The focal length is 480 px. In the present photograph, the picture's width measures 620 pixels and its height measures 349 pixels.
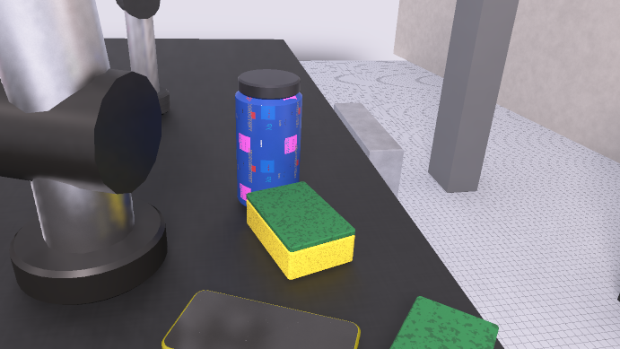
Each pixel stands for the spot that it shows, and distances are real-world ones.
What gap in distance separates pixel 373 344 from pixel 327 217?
13.2 cm

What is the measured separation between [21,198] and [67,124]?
26.6 cm

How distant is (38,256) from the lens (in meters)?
0.399

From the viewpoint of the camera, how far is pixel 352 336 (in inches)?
14.64

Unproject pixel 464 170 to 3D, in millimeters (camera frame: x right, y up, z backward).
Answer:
(807, 20, -2504)

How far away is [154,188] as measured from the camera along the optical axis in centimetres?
57.9

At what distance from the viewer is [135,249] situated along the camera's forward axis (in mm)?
413

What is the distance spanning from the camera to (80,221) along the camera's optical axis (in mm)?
392

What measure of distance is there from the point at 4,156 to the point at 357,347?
30.3cm

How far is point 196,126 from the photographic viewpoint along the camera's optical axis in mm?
762

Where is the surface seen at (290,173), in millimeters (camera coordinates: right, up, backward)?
(-22, 1, -525)

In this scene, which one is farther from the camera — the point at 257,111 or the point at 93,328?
the point at 257,111

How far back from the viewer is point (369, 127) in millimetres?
1809

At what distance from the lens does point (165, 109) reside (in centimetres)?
80.0

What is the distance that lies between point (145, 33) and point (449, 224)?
1842 millimetres

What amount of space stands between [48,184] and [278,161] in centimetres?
21.8

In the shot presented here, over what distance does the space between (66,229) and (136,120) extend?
0.106m

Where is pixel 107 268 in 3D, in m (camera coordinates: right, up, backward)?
(-0.165, -0.077, -0.393)

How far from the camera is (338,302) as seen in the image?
417 millimetres
